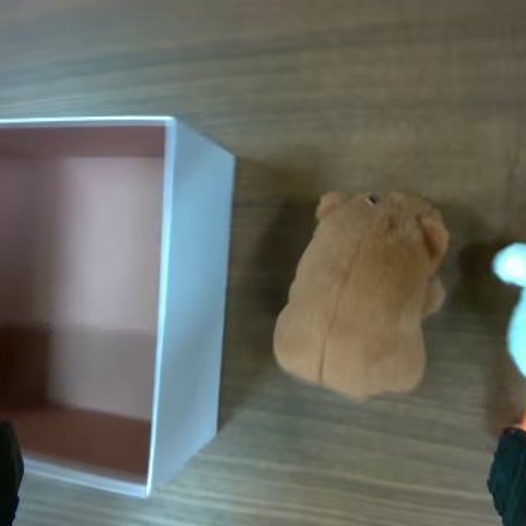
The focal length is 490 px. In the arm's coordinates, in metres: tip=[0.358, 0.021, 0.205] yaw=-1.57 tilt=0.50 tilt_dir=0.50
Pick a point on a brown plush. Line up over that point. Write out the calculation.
Brown plush: pixel (366, 290)
Where the gripper would land: (338, 345)
Offset right in the image ≈ 0.013 m
Offset up in the image ≈ 0.026 m
Image right, in the arm's axes = (cos(yaw), sin(yaw)) = (cos(-1.57), sin(-1.57)) = (0.001, -1.000)
Image up, in the arm's axes = (-sin(yaw), cos(yaw)) = (1.000, 0.001)
Move = offset right * image right + offset up * image up = 0.013 * (0.001, -1.000) + 0.026 * (1.000, 0.001) = (0.026, -0.013) m
Target = tip + move = (0.358, 0.021) + (0.026, -0.013) = (0.384, 0.008) m
Distance to move = sqrt(0.026^2 + (-0.013)^2) = 0.029 m
Already lined up (within 0.02 m)? 0.029 >= 0.02, so no
